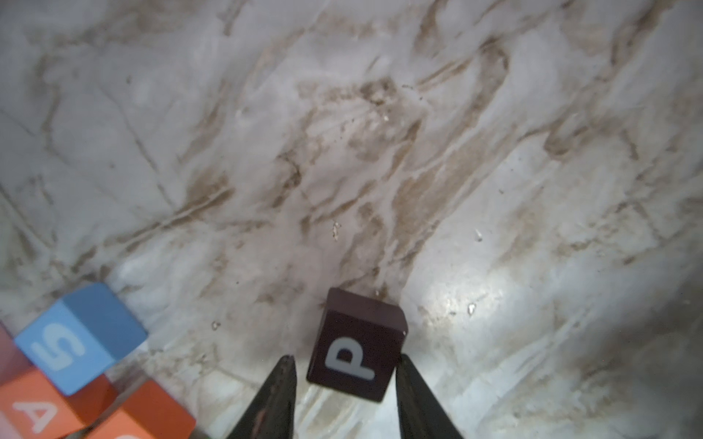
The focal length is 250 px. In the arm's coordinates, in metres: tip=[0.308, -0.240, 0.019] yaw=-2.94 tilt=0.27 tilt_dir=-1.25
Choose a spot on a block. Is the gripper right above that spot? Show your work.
Block: pixel (362, 333)
Where the gripper would land: (347, 368)
Error right in the picture ≈ 0.005 m
Error up in the picture ≈ 0.019 m
Picture right, in the arm's axes = (cos(yaw), sin(yaw)) = (cos(-2.94), sin(-2.94)) = (-0.980, -0.200)
Picture up, in the arm's axes = (-sin(yaw), cos(yaw)) = (0.200, -0.980)
Move = error right * picture right + error up * picture up = 0.005 * (-0.980, -0.200) + 0.019 * (0.200, -0.980) = (-0.001, -0.020) m
Target = tip + move = (0.308, -0.240) + (-0.001, -0.020) = (0.307, -0.260) m
Length of the move = sqrt((-0.001)^2 + (-0.020)^2) = 0.02002 m
Lined up (within 0.02 m)? 0.02002 >= 0.02, so no
